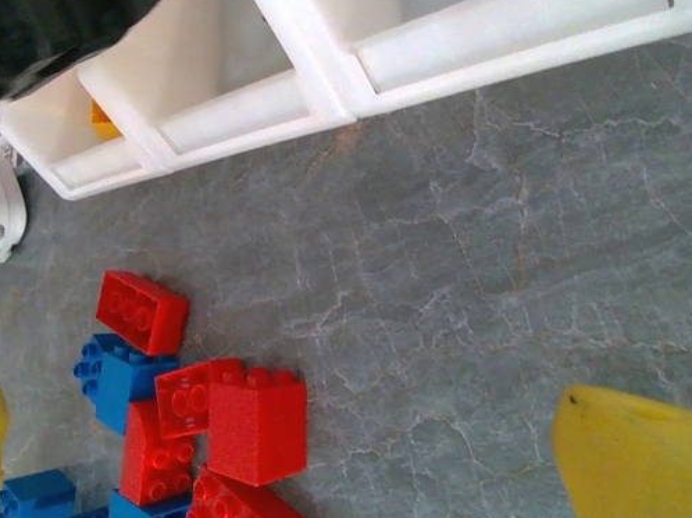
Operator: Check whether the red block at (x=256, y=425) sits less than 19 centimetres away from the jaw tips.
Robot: Yes.
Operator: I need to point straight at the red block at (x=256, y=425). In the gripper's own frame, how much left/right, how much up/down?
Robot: Left: 1.0 centimetres; down: 10.6 centimetres.
